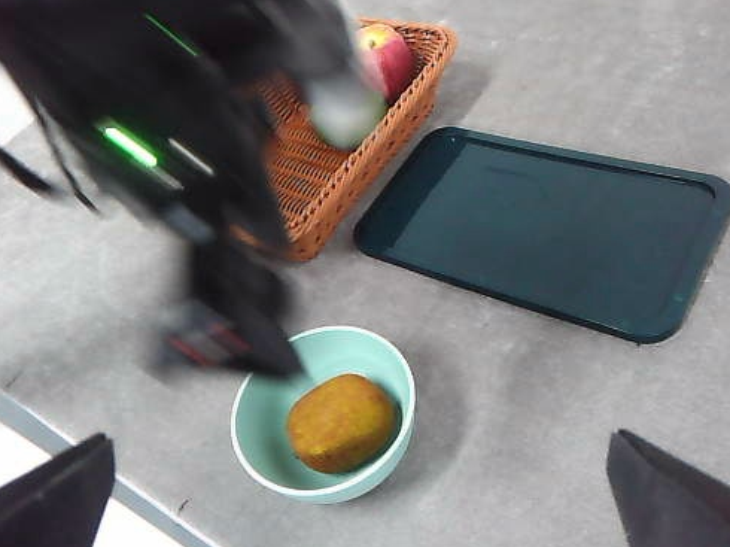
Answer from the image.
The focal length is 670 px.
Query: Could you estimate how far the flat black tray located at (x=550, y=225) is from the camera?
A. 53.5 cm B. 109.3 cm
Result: A. 53.5 cm
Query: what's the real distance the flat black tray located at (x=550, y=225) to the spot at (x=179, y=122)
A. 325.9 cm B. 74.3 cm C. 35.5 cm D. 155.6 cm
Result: C. 35.5 cm
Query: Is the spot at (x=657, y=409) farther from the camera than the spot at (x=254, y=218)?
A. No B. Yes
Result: B. Yes
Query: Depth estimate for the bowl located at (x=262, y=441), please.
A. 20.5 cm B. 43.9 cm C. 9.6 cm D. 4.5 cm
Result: B. 43.9 cm
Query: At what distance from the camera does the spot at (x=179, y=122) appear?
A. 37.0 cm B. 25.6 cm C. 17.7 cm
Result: B. 25.6 cm
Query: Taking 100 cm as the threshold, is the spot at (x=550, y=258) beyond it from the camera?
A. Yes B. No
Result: B. No
